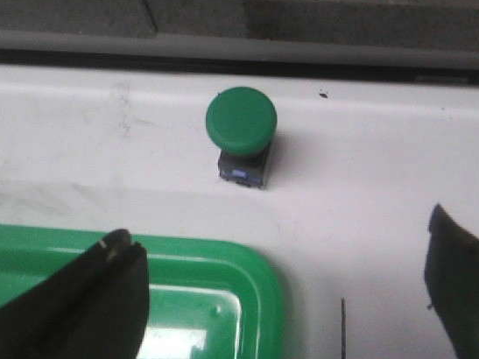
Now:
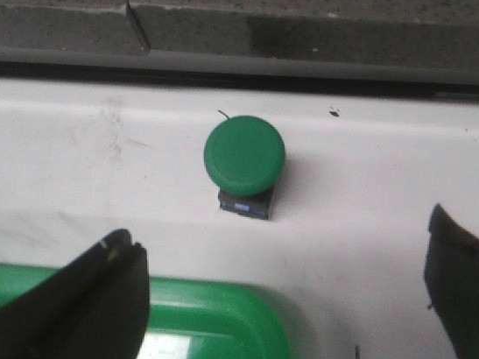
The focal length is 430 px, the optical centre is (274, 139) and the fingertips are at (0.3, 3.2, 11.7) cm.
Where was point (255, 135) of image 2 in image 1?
[251, 102]
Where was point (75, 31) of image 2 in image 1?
[92, 15]
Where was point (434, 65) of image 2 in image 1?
[409, 44]
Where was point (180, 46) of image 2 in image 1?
[184, 29]
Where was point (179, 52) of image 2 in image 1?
[183, 35]
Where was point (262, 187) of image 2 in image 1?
[258, 148]
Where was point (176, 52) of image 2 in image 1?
[180, 36]
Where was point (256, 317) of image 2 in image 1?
[252, 270]
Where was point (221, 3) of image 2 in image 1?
out of view
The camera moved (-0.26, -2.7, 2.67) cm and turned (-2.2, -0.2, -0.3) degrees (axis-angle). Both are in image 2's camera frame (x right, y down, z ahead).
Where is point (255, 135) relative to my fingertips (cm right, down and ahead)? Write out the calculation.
In image 1: (251, 102)
Lens distortion: small
Without the rotation = (251, 102) rotated by (2.2, 0.2, 0.3) degrees = (253, 85)
Parallax in y = 85 - 135 = -50 px
Pixels from centre = 85 - 139 = -54 px
Depth = (focal length * move down - pixels from centre * move ahead) / parallax = (430 * (-2.7) - (-54) * 2.67) / (-50) = (-1161 - (-144.18)) / (-50) = -1016.82 / (-50) = 20.3 cm
Right of the camera = (x - centre x) * depth / focal length = (255 - 274) * 20.3 / 430 = -0.9 cm
Down from the camera = (y - centre y) * depth / focal length = (135 - 139) * 20.3 / 430 = -0.2 cm
Offset = (right, down, depth) - fingertips = (-0.9, -0.2, 20.3) - (0.3, 3.2, 11.7) = (-1.2, -3.4, 8.6) cm
Is that point where the fingertips would close? no
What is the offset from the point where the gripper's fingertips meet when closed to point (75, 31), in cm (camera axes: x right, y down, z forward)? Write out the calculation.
In image 1: (92, 15)
Lens distortion: small
Without the rotation = (92, 15) rotated by (2.2, 0.2, 0.3) degrees = (92, -4)
Parallax in y = -4 - 31 = -35 px
Pixels from centre = -4 - 139 = -143 px
Depth = (focal length * move down - pixels from centre * move ahead) / parallax = (430 * (-2.7) - (-143) * 2.67) / (-35) = (-1161 - (-381.81)) / (-35) = -779.19 / (-35) = 22.3 cm
Right of the camera = (x - centre x) * depth / focal length = (75 - 274) * 22.3 / 430 = -10.3 cm
Down from the camera = (y - centre y) * depth / focal length = (31 - 139) * 22.3 / 430 = -5.6 cm
Offset = (right, down, depth) - fingertips = (-10.3, -5.6, 22.3) - (0.3, 3.2, 11.7) = (-10.6, -8.8, 10.6) cm
Is that point where the fingertips would close? no
